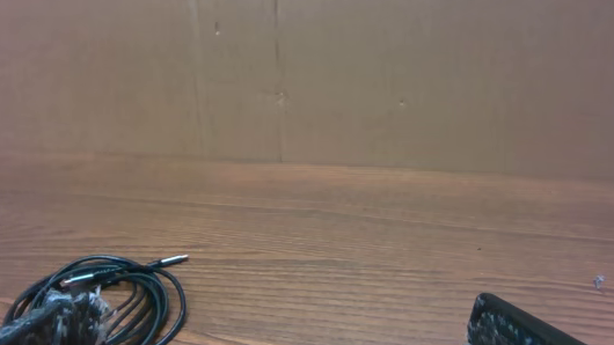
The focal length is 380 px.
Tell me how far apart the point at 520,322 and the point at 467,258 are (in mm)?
353

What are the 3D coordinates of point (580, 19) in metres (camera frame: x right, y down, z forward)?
(0.348, -0.195, 0.491)

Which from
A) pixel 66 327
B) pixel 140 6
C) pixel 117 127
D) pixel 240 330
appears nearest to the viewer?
pixel 66 327

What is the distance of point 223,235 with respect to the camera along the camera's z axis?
1.488 feet

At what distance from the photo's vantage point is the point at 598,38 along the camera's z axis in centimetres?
49.6

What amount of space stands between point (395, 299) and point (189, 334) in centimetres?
18.8

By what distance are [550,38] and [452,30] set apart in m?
0.124

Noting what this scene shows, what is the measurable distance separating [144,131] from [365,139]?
40.2cm

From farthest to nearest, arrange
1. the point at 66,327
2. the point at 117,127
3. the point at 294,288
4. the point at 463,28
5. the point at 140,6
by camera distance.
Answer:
the point at 117,127
the point at 140,6
the point at 463,28
the point at 294,288
the point at 66,327

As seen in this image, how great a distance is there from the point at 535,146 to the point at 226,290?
483mm

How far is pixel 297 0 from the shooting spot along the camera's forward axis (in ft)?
1.798

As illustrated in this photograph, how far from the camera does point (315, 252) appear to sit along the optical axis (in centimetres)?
41.9

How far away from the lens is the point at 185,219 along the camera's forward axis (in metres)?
0.489

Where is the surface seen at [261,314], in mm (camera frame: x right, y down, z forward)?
(-42, 129, 338)

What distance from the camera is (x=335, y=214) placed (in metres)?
0.493

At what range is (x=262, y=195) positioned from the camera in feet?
1.789

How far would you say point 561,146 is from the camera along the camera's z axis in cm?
55.6

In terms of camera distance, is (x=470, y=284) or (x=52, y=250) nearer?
(x=470, y=284)

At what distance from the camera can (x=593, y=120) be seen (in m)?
0.534

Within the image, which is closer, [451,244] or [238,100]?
[451,244]

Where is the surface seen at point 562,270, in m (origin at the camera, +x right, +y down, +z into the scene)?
(0.255, 0.098, 0.385)

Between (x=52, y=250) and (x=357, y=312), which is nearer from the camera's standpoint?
(x=357, y=312)

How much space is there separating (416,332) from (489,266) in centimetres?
12.6
